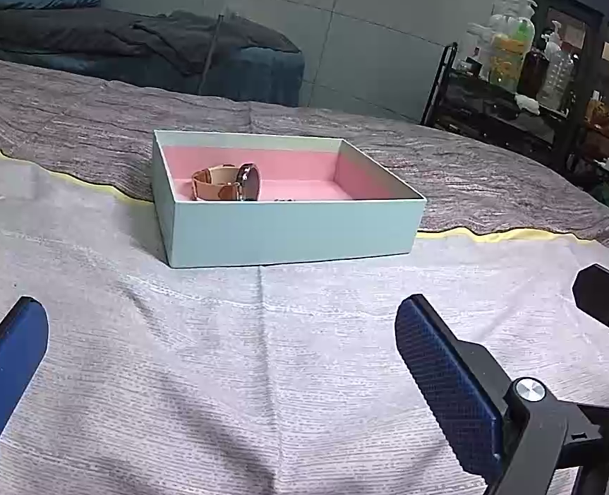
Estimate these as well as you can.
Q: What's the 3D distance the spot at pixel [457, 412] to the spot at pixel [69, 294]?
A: about 203 millimetres
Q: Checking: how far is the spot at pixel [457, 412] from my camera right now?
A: about 85 millimetres
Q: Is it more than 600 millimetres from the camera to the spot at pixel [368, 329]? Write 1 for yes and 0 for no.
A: 0
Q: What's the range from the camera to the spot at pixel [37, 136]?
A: about 382 millimetres
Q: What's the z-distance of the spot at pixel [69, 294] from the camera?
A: about 211 millimetres
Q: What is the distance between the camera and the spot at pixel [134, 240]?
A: about 283 millimetres
